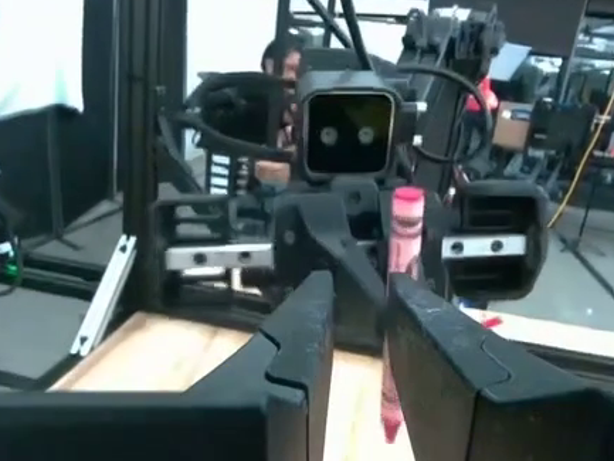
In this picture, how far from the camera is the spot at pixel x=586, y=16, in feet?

12.6 ft.

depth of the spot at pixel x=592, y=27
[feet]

12.7 ft.

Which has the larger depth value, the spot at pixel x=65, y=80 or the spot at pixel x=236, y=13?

The spot at pixel x=236, y=13.

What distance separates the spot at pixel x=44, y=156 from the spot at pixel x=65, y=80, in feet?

1.5 ft.

